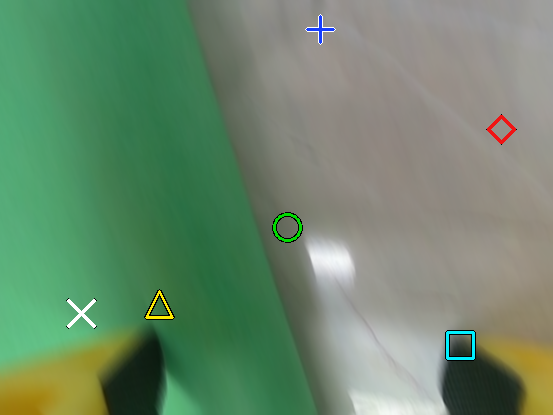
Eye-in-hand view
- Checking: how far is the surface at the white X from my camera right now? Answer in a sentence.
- I'd estimate 97 mm.
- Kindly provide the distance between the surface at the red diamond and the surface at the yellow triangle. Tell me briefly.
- 64 mm or so.
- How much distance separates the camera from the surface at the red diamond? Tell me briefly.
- Approximately 65 mm.
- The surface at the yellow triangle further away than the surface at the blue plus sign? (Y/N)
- Y
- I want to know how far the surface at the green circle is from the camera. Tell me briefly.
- Around 81 mm.
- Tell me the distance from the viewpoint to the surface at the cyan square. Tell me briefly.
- Close to 83 mm.
